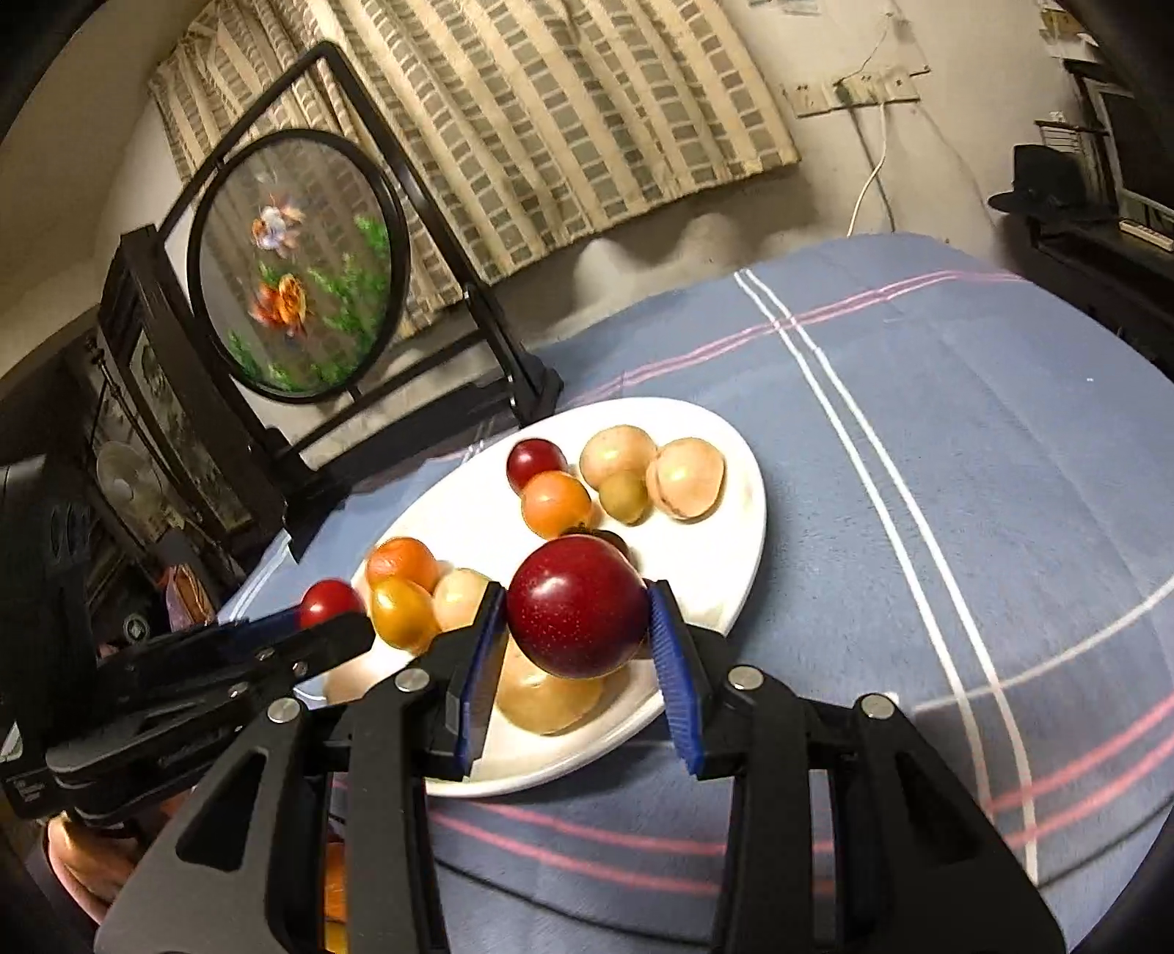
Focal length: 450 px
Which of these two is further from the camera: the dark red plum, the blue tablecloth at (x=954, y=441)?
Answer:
The blue tablecloth
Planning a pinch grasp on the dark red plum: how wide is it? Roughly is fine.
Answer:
4 cm
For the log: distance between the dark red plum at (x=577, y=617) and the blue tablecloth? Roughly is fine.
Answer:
19 cm
